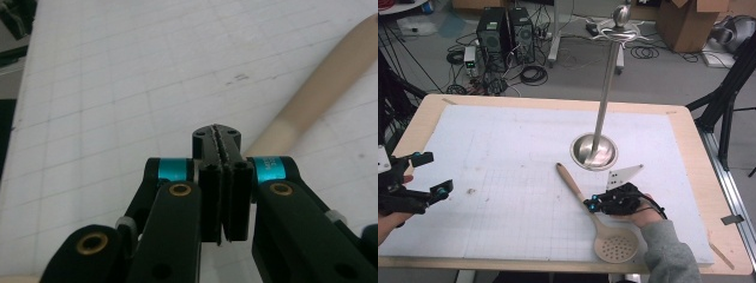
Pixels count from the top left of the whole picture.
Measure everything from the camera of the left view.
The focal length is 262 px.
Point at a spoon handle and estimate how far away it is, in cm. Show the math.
Location: (329, 72)
Endpoints: (310, 76), (337, 101)
Size in pixels = sqrt((337 - 310)^2 + (101 - 76)^2) = 37 px
True size ≈ 2.1 cm
Distance = focal length * true size / size in pixels = 262 * 2.1 / 37 = 14.9 cm
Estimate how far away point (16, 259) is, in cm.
12.9
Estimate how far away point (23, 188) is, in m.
0.152
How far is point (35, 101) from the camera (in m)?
0.192
